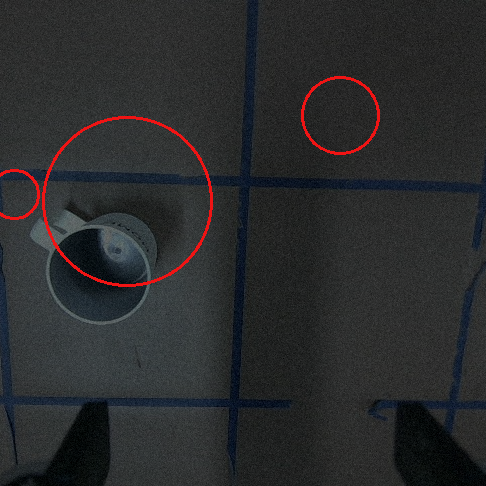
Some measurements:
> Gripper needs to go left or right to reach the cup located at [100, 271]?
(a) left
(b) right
a
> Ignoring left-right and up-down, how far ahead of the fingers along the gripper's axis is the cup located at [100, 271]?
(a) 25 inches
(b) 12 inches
b
